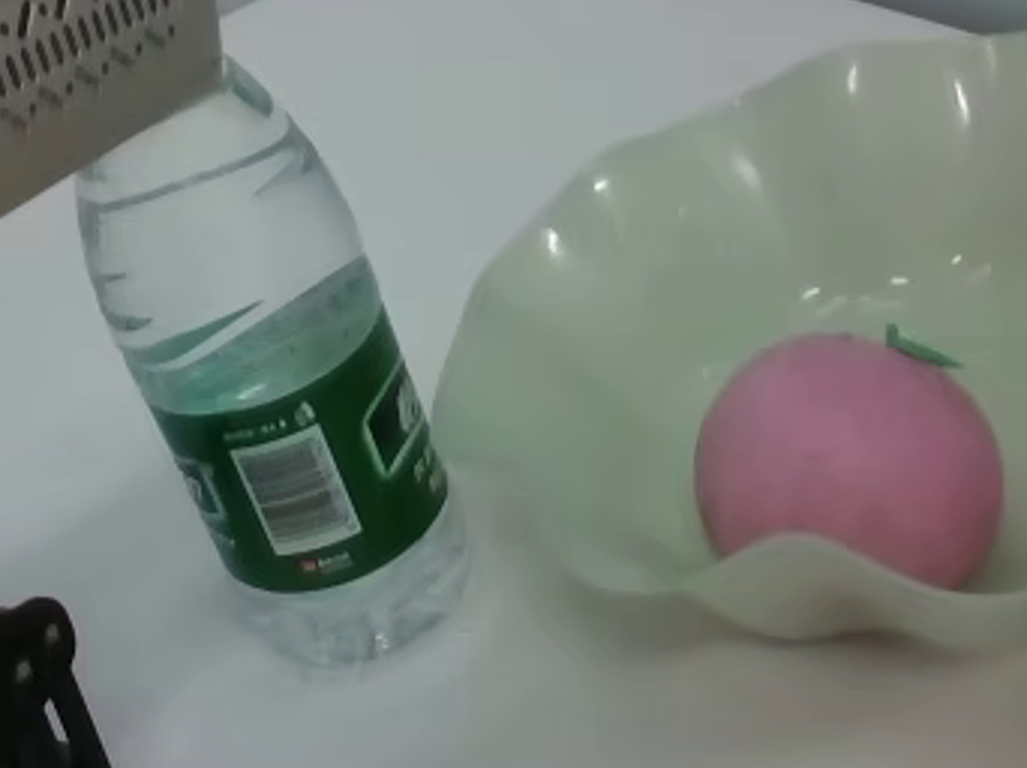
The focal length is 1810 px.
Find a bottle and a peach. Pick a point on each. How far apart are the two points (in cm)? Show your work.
Bottle: at (274, 427), depth ≈ 39.7 cm
Peach: at (851, 463), depth ≈ 36.3 cm
Offset across the image ≈ 11.7 cm
Depth offset = 39.7 - 36.3 = 3.4 cm
Distance = √(offset across the image² + depth offset²) = √(11.7² + 3.4²) = 12.2 cm
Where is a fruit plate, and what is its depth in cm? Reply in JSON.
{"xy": [608, 514], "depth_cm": 42.0}
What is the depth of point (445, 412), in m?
0.425
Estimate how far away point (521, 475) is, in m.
0.401
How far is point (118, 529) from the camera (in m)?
0.523
